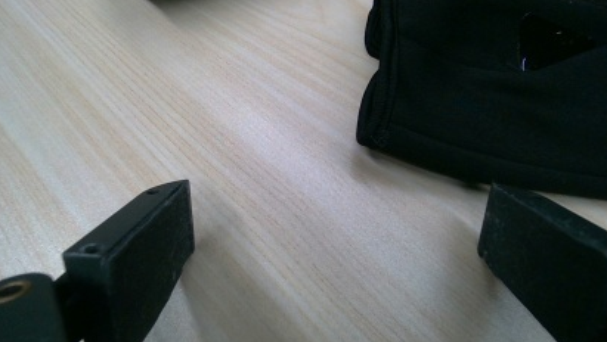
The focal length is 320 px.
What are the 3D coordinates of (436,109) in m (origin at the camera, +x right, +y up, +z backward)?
(0.044, 0.020, -0.105)

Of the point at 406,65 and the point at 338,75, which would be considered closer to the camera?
the point at 406,65

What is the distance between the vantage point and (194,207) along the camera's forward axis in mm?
106

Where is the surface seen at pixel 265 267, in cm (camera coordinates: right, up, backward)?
(-1.2, -2.9, -9.7)

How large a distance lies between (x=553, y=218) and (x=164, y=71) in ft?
0.458

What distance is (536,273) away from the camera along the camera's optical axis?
0.068 m

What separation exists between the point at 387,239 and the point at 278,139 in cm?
5.2

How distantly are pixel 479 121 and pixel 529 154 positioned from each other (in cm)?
2.1

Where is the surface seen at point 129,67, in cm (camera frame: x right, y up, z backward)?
(-7.4, 4.4, -13.6)

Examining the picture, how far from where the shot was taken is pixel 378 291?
0.093 metres

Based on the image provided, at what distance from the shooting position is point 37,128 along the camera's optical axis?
0.397 feet

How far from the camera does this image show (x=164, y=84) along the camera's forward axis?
131 mm

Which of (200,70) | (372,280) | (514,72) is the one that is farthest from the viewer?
(200,70)

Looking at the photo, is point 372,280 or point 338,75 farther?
point 338,75

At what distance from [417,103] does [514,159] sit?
1.54 inches

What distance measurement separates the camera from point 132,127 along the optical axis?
4.77 inches

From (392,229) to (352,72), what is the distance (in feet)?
0.224

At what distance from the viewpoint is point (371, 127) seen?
0.102 metres

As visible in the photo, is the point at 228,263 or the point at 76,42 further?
the point at 76,42

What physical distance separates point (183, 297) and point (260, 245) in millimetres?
26

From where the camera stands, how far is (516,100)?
11.2cm

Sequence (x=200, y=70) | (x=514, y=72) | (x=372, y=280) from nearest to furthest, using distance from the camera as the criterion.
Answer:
(x=372, y=280), (x=514, y=72), (x=200, y=70)

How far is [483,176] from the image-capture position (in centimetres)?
10.7
